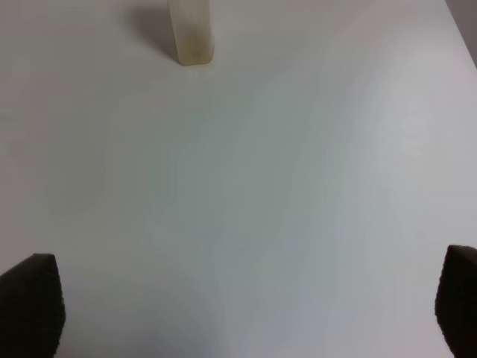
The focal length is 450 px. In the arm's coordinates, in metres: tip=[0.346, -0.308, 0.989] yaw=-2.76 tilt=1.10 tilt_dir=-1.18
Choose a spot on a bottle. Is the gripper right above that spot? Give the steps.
Bottle: pixel (191, 33)
Spot straight below the gripper: below the image
Error right in the image ~ -0.039 m
Error up in the image ~ 0.324 m
Image right, in the arm's axes = (cos(yaw), sin(yaw)) = (cos(-2.76), sin(-2.76)) = (-0.928, -0.372)
Image up, in the arm's axes = (-sin(yaw), cos(yaw)) = (0.372, -0.928)
Move = error right * image right + error up * image up = -0.039 * (-0.928, -0.372) + 0.324 * (0.372, -0.928) = (0.157, -0.286) m
Target = tip + move = (0.346, -0.308) + (0.157, -0.286) = (0.503, -0.594) m
Distance to move = sqrt(0.157**2 + (-0.286)**2) = 0.326 m
Lined up (within 0.02 m)? 0.326 >= 0.02, so no
